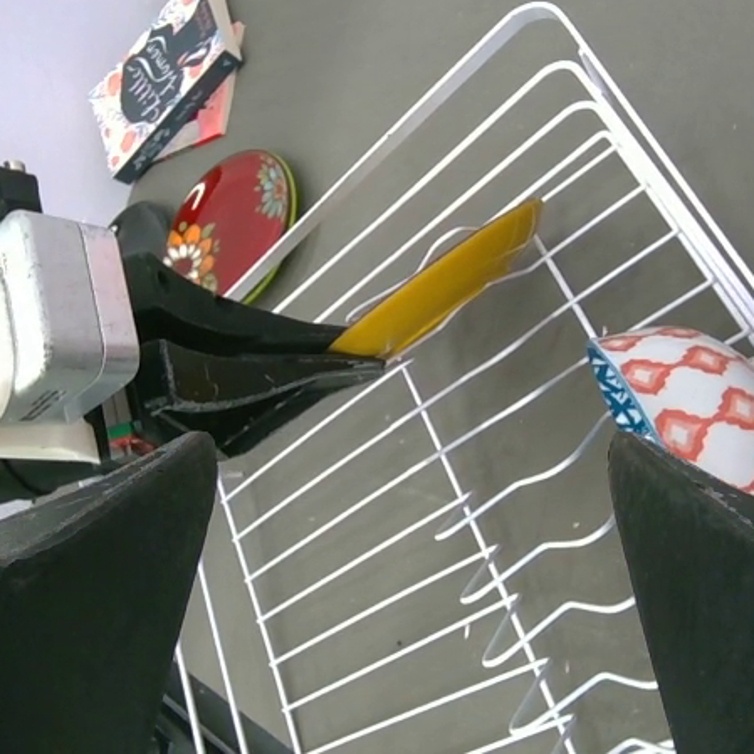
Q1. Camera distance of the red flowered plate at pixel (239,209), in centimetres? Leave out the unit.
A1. 58

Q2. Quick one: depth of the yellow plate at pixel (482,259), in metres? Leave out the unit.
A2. 0.29

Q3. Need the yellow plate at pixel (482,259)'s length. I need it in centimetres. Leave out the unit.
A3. 10

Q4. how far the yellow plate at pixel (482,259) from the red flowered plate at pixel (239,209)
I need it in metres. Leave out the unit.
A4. 0.36

